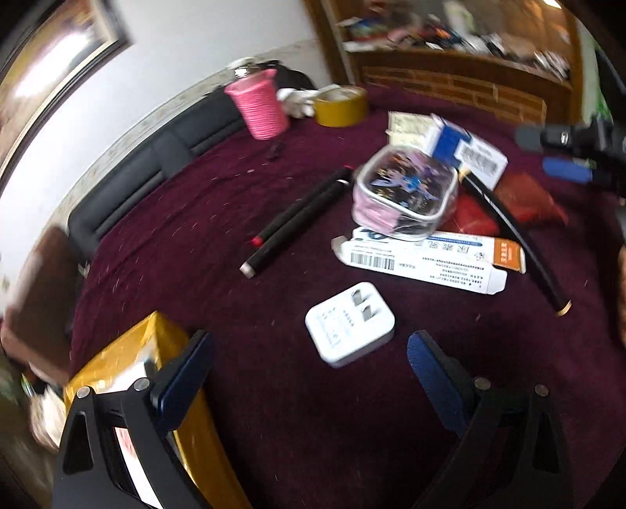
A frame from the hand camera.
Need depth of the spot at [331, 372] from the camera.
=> 14.7 cm from the camera.
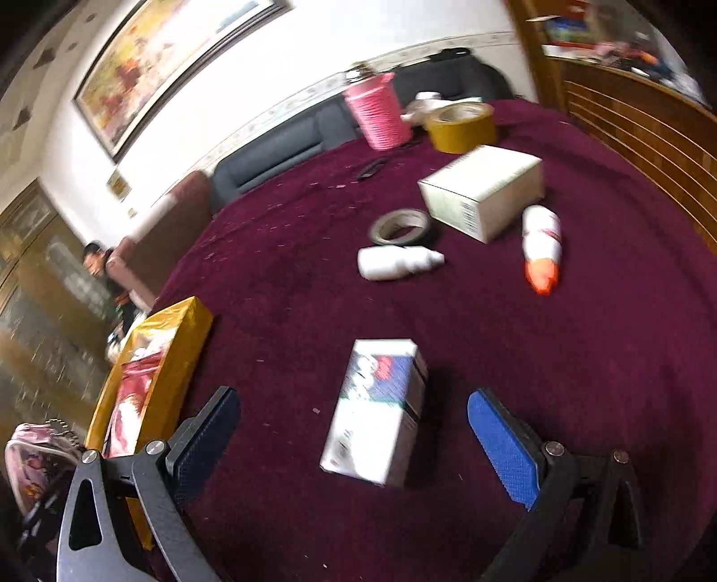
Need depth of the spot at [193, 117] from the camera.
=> 130.0 cm from the camera.
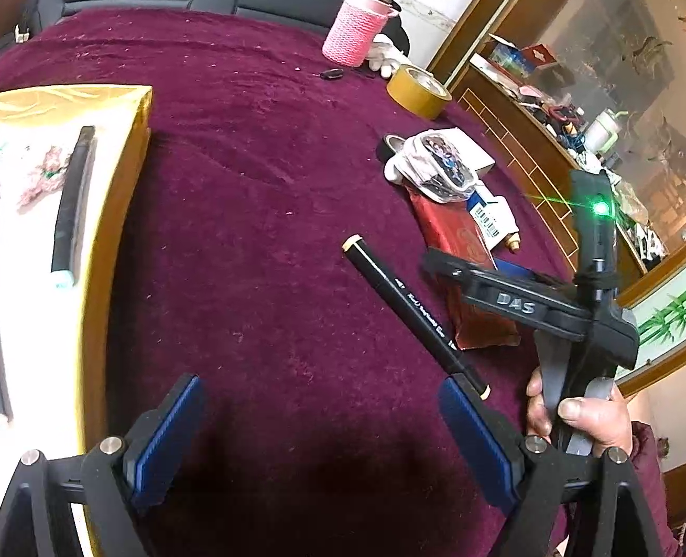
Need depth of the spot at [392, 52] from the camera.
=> 50.5 cm from the camera.
